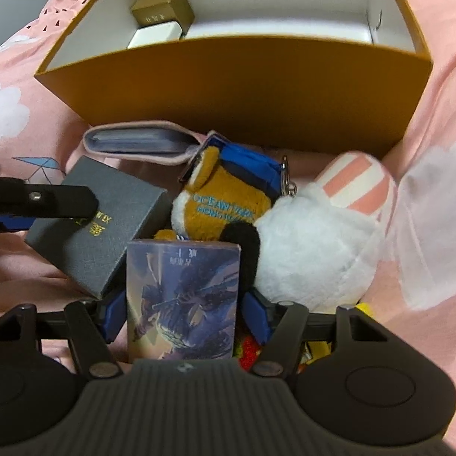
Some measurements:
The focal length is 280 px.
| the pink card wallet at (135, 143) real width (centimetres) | 2 |
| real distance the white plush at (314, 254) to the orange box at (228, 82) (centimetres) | 11 |
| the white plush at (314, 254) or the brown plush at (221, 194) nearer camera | white plush |
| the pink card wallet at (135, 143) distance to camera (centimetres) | 16 |
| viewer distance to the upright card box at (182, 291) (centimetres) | 11 |
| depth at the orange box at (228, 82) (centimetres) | 16 |
